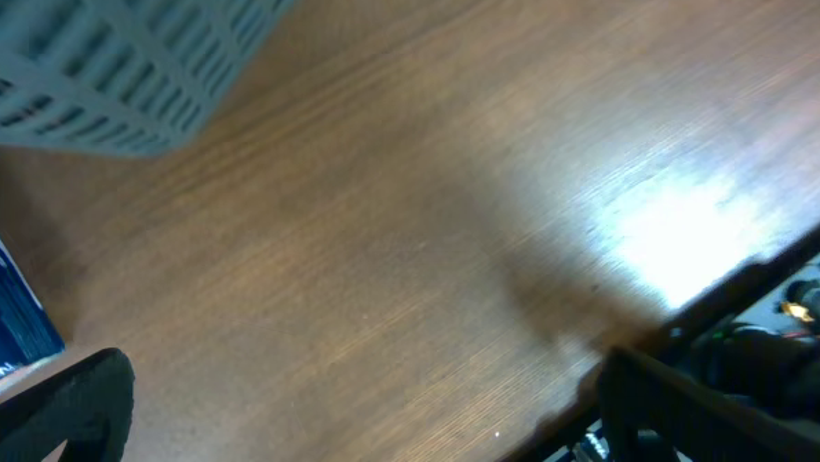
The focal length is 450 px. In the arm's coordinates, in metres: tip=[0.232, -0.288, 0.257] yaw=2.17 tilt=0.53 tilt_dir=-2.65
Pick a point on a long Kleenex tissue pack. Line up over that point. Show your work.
Long Kleenex tissue pack: pixel (0, 337)
Going straight down, the gripper lands at: (359, 280)
Error right in the image ~ -0.239 m
Error up in the image ~ -0.036 m
Image right, in the arm's axes = (cos(yaw), sin(yaw)) = (cos(2.17), sin(2.17)) = (-0.564, 0.826)
Image up, in the arm's axes = (-sin(yaw), cos(yaw)) = (-0.826, -0.564)
Move = error right * image right + error up * image up = -0.239 * (-0.564, 0.826) + (-0.036) * (-0.826, -0.564) = (0.165, -0.177) m
Goal = tip + move = (0.232, -0.288) + (0.165, -0.177) = (0.397, -0.465) m
Distance to move = sqrt(0.165**2 + (-0.177)**2) = 0.242 m
Lined up before moving (within 0.02 m)? 0.242 >= 0.02, so no
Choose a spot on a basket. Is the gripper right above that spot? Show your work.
Basket: pixel (98, 53)
Going straight down, the gripper lands at: (359, 280)
Error right in the image ~ -0.106 m
Error up in the image ~ 0.102 m
Image right, in the arm's axes = (cos(yaw), sin(yaw)) = (cos(2.17), sin(2.17)) = (-0.564, 0.826)
Image up, in the arm's axes = (-sin(yaw), cos(yaw)) = (-0.826, -0.564)
Move = error right * image right + error up * image up = -0.106 * (-0.564, 0.826) + 0.102 * (-0.826, -0.564) = (-0.024, -0.145) m
Goal = tip + move = (0.232, -0.288) + (-0.024, -0.145) = (0.208, -0.433) m
Distance to move = sqrt((-0.024)**2 + (-0.145)**2) = 0.147 m
Lined up (within 0.02 m)? 0.147 >= 0.02, so no
